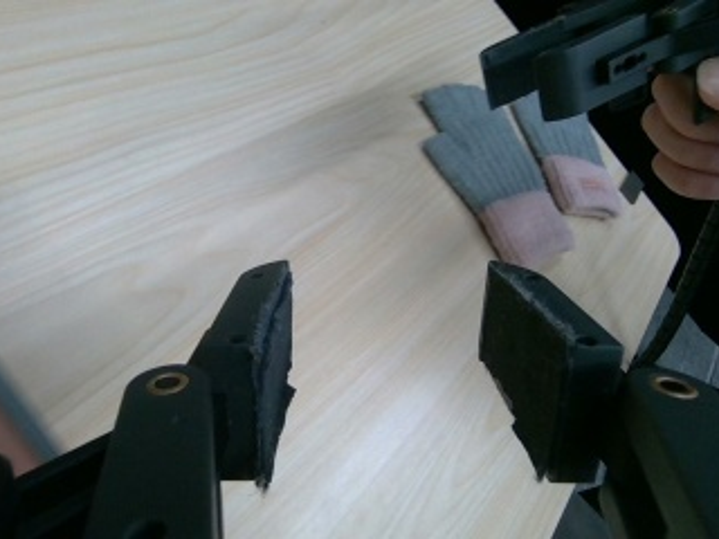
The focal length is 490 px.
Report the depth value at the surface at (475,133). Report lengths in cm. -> roughly 38.0 centimetres
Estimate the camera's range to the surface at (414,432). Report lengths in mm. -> roughly 264 millimetres
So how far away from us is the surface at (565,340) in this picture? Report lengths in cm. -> roughly 7.2 centimetres
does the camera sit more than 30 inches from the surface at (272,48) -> no
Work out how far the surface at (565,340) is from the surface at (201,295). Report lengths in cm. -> roughly 19.3 centimetres
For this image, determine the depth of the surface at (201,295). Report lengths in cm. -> roughly 23.3 centimetres
